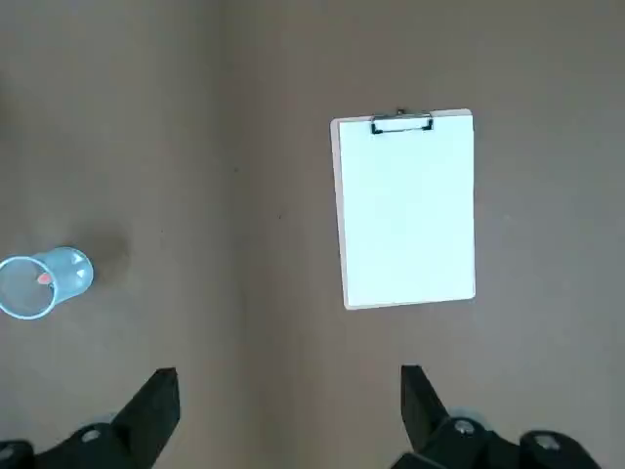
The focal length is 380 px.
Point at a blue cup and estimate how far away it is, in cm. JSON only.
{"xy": [40, 280], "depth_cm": 53.8}
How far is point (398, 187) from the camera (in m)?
0.603
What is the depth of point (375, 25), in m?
0.569
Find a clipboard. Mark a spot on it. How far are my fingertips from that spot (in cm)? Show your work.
Where the fingertips would meet: pixel (293, 368), depth ≈ 15.6 cm
Clipboard: pixel (402, 163), depth ≈ 59.8 cm
Ahead = object depth - fingertip depth = 59.8 - 15.6 = 44.2 cm
Right of the fingertips ≈ 14.9 cm
Down from the fingertips ≈ -16.9 cm
Straight-line distance = sqrt(ahead^2 + right^2 + down^2) = sqrt(44.2^2 + 14.9^2 + (-16.9)^2) = 49.6 cm
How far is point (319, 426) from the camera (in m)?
0.657
